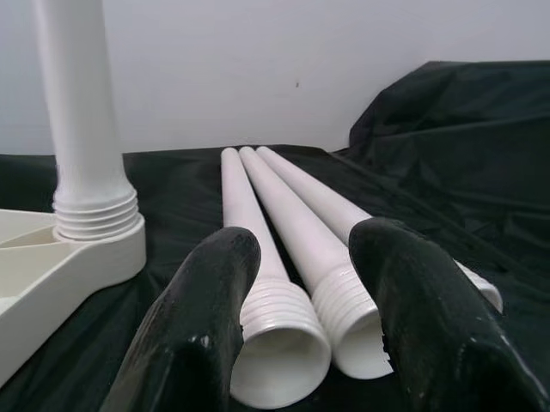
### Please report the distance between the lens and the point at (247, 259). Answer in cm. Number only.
8.5

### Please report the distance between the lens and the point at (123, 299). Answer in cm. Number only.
22.8

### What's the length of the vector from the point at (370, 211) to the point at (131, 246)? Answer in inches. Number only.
9.4

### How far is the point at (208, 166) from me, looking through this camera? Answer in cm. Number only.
48.0

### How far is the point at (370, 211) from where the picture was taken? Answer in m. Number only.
0.365

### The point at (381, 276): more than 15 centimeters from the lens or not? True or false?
False.

